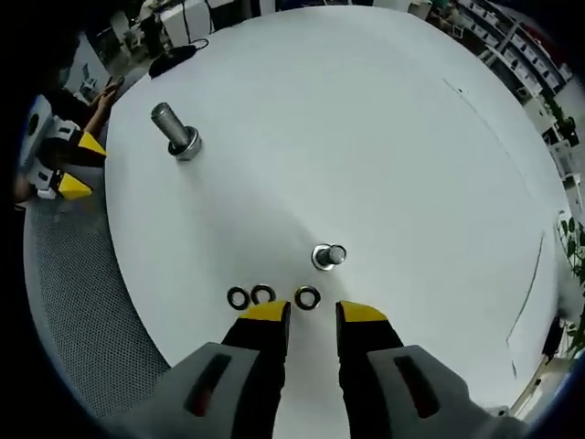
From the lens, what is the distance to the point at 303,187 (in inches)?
6.30

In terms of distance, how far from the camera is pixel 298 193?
0.521 feet

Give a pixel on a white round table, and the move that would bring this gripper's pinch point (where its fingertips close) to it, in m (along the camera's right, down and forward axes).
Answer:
(384, 119), offset (0.078, -0.166, 0.053)

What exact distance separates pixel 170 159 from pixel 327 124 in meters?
0.174

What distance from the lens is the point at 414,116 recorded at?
0.185 meters

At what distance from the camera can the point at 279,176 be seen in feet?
0.533

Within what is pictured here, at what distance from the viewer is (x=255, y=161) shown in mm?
166

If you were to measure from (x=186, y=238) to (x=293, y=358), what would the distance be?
0.455 feet

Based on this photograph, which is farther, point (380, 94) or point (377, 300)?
point (380, 94)

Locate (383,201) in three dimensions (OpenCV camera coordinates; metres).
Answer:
(0.069, -0.015, 0.158)

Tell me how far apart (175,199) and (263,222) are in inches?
3.74

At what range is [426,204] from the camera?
15.8 centimetres

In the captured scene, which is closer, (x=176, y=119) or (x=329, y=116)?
(x=176, y=119)

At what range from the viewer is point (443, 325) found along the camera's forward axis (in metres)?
0.130

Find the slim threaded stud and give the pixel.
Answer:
(329, 256)

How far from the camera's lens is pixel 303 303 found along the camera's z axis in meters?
0.138

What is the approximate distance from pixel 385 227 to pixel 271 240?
94 mm

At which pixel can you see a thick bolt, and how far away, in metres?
(172, 132), 0.130 metres

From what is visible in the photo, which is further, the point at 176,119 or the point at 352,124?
the point at 352,124

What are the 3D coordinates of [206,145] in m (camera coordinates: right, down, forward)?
(-0.101, -0.075, 0.172)
